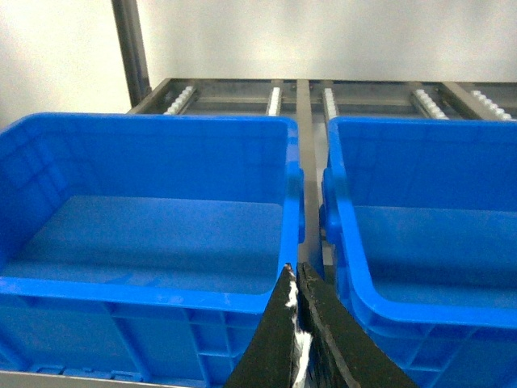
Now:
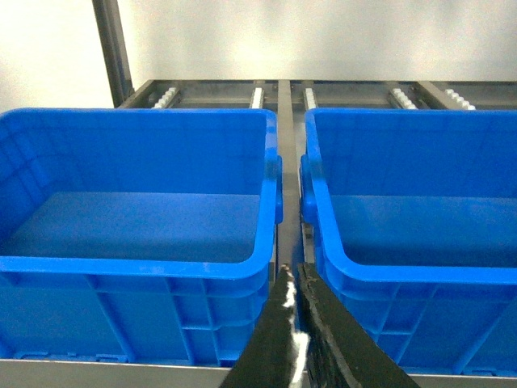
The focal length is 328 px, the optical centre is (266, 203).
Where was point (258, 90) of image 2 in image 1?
[276, 89]
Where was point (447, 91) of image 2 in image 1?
[473, 93]
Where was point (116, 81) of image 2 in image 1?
[133, 78]
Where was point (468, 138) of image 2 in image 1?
[500, 150]
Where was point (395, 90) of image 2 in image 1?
[418, 91]
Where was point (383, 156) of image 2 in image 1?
[408, 167]
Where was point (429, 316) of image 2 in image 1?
[462, 354]
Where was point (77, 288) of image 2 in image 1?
[93, 313]
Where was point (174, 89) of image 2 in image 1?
[191, 88]
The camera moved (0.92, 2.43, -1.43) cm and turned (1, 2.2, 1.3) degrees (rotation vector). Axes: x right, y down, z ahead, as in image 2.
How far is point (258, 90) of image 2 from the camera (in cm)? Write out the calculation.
In image 1: (276, 89)
Lens distortion: small
With the camera's turn undone = (276, 89) rotated by (-1, -2.2, -1.3) degrees = (261, 95)
Shift in y = 95 − 90 = 5 px, too small to triangulate
Depth by eye ≈ 103.1 cm
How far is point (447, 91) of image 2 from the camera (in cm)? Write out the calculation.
In image 1: (473, 93)
Lens distortion: small
With the camera's turn undone = (473, 93) rotated by (-1, -2.2, -1.3) degrees = (452, 97)
Shift in y = 97 − 91 = 6 px, too small to triangulate
Depth by eye ≈ 103.1 cm
